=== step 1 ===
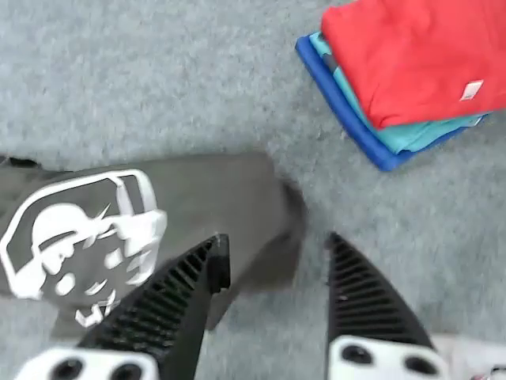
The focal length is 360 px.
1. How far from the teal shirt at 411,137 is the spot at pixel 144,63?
Roughly 0.258 m
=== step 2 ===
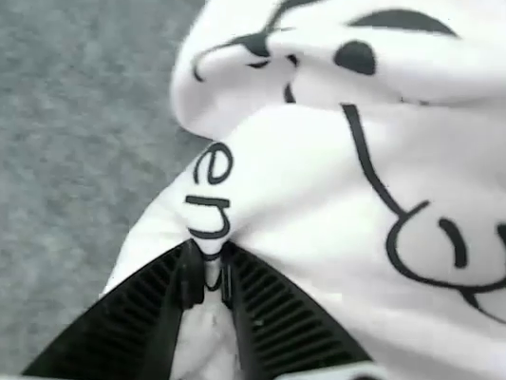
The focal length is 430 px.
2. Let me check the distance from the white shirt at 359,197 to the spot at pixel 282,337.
Roughly 0.051 m
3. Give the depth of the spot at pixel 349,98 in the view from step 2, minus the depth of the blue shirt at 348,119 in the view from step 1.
-0.198 m
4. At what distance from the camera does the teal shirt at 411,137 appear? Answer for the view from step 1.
Roughly 0.310 m
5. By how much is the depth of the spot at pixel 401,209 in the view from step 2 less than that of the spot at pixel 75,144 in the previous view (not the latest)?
0.212 m
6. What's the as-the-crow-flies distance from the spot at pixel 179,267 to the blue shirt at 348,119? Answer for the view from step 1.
Roughly 0.257 m
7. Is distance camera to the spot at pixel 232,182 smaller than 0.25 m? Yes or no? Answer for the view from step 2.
Yes
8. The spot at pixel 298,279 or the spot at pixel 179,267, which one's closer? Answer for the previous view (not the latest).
The spot at pixel 179,267
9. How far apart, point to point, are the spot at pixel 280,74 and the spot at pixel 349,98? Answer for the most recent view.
Roughly 0.022 m
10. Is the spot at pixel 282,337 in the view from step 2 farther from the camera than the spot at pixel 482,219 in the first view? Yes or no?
No
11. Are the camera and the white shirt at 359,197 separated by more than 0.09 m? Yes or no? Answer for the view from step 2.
Yes
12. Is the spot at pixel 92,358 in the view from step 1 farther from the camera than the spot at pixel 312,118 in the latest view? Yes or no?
No
